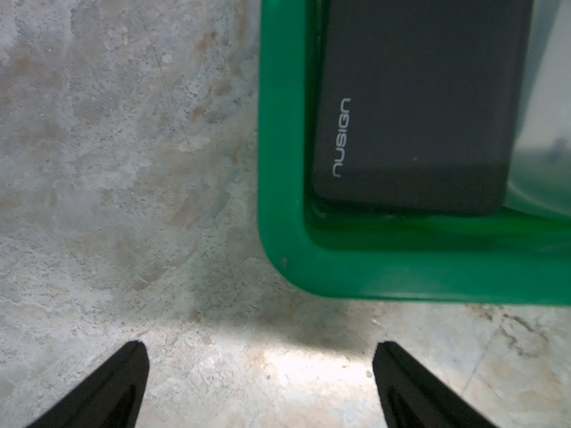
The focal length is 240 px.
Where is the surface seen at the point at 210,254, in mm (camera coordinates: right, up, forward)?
(-40, -20, 123)

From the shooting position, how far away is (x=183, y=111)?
4.79 inches

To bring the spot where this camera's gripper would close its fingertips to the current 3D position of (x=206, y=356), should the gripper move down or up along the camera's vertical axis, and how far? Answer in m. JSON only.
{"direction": "down", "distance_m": 0.020}

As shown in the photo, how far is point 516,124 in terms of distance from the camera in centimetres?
10.0

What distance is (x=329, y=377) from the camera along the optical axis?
0.122 meters

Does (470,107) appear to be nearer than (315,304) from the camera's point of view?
Yes

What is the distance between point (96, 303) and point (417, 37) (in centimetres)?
19.5

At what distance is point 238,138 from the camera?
0.399ft

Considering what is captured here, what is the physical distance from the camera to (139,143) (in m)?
0.122

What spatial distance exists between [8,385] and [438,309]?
244 mm

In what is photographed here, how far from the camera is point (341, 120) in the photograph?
0.328ft

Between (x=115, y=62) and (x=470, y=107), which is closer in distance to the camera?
(x=470, y=107)

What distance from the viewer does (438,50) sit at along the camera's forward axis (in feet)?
0.329

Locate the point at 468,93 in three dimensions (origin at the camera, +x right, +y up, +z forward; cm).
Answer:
(6.9, 4.3, 9.9)

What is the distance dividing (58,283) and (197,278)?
0.273 ft

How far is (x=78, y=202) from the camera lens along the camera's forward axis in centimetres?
12.3

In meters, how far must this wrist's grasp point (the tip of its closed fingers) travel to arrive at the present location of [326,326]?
0.041

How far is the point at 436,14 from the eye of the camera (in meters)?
0.100

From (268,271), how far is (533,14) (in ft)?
0.466

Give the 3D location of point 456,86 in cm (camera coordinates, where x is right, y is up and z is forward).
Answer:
(6.5, 4.6, 9.9)

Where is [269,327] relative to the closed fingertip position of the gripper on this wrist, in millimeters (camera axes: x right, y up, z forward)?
(1, -4, 28)

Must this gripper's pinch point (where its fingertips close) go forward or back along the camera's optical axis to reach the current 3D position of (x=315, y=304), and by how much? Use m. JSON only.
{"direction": "forward", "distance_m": 0.028}

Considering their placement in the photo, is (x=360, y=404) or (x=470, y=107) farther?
(x=360, y=404)

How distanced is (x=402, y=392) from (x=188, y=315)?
9.9cm

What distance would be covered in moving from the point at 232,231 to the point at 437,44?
4.48 inches
